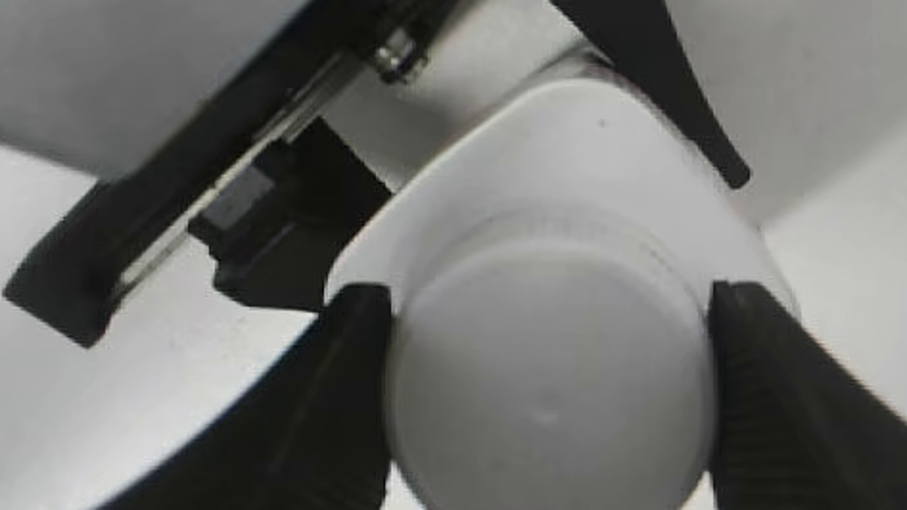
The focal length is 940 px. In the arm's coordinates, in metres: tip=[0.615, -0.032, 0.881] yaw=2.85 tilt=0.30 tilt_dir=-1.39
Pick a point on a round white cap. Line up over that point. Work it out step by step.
Round white cap: pixel (547, 397)
Going straight down, the gripper lands at: (554, 357)
Error right in the picture ≈ 0.001 m
Error up in the picture ≈ 0.003 m
Picture right, in the arm's axes = (cos(yaw), sin(yaw)) = (cos(2.85), sin(2.85)) = (-0.958, 0.287)
Picture up, in the arm's axes = (-sin(yaw), cos(yaw)) = (-0.287, -0.958)
Move = error right * picture right + error up * picture up = 0.001 * (-0.958, 0.287) + 0.003 * (-0.287, -0.958) = (-0.002, -0.003) m
Target = tip + move = (0.615, -0.032) + (-0.002, -0.003) = (0.613, -0.035) m
Length of the move = sqrt((-0.002)^2 + (-0.003)^2) = 0.004 m
Lined up to begin with (within 0.02 m)? 0.004 < 0.02, so yes
